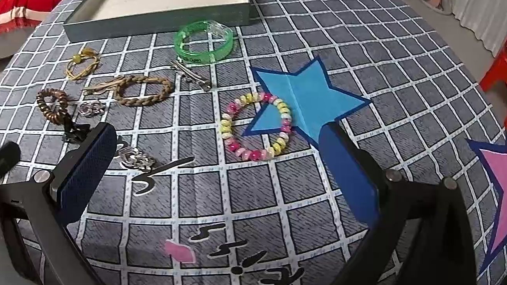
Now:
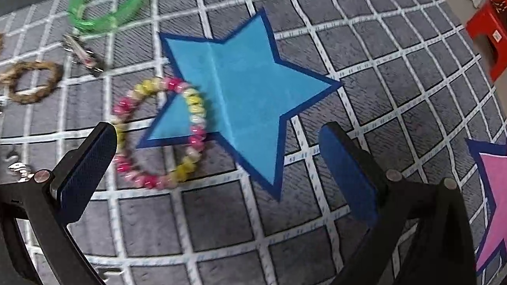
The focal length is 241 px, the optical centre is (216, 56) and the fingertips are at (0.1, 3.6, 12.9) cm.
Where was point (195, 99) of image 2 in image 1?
[284, 105]
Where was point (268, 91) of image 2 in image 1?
[326, 104]
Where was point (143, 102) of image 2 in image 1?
[245, 108]
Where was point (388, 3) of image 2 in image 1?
[403, 52]
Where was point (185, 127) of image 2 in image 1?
[277, 123]
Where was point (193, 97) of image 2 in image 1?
[282, 104]
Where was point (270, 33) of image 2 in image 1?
[324, 70]
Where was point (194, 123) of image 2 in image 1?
[285, 119]
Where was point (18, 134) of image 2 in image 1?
[127, 128]
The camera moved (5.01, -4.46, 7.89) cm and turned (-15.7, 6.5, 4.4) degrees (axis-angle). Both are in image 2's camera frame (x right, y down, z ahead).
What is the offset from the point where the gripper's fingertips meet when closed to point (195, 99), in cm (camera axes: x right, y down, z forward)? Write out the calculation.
Match in image 1: (284, 105)
Lens distortion: small
Corrected for the turn = (284, 105) rotated by (15.7, -6.5, -4.4) degrees = (255, 34)
Disparity in y = 34 - 99 = -65 px
Pixels from centre = 34 - 56 = -22 px
Depth = (focal length * move down - pixels from centre * move ahead) / disparity = (241 * (-4.46) - (-22) * 7.89) / (-65) = (-1074.86 - (-173.58)) / (-65) = -901.28 / (-65) = 13.9 cm
Right of the camera = (x - centre x) * depth / focal length = (195 - 216) * 13.9 / 241 = -1.2 cm
Down from the camera = (y - centre y) * depth / focal length = (99 - 56) * 13.9 / 241 = 2.5 cm
From the fingertips = (right, down, depth) - fingertips = (-1.2, 2.5, 13.9) - (0.1, 3.6, 12.9) = (-1.3, -1.1, 1.0) cm
Between the fingers? maybe
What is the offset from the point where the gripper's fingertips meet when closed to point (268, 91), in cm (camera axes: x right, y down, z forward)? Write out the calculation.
Match in image 1: (326, 104)
Lens distortion: significant, but it mostly cancels in the depth
Corrected for the turn = (326, 104) rotated by (15.7, -6.5, -4.4) degrees = (294, 30)
Disparity in y = 30 - 91 = -61 px
Pixels from centre = 30 - 56 = -26 px
Depth = (focal length * move down - pixels from centre * move ahead) / disparity = (241 * (-4.46) - (-26) * 7.89) / (-61) = (-1074.86 - (-205.14)) / (-61) = -869.72 / (-61) = 14.3 cm
Right of the camera = (x - centre x) * depth / focal length = (268 - 216) * 14.3 / 241 = 3.1 cm
Down from the camera = (y - centre y) * depth / focal length = (91 - 56) * 14.3 / 241 = 2.1 cm
From the fingertips = (right, down, depth) - fingertips = (3.1, 2.1, 14.3) - (0.1, 3.6, 12.9) = (3.0, -1.5, 1.4) cm
Between the fingers? no
